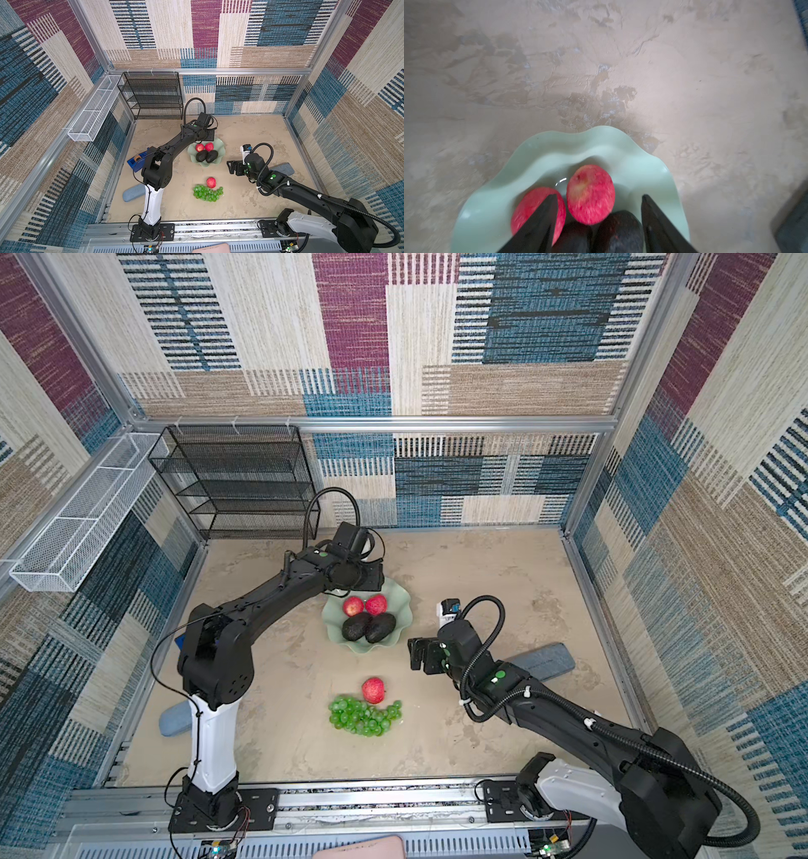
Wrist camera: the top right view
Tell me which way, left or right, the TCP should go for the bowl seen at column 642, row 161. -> Right
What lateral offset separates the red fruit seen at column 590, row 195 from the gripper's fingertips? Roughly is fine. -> Left by 6 mm
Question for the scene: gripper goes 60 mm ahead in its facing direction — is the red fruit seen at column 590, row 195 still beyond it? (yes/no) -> No
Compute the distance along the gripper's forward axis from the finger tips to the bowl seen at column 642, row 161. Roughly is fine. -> Approximately 61 mm
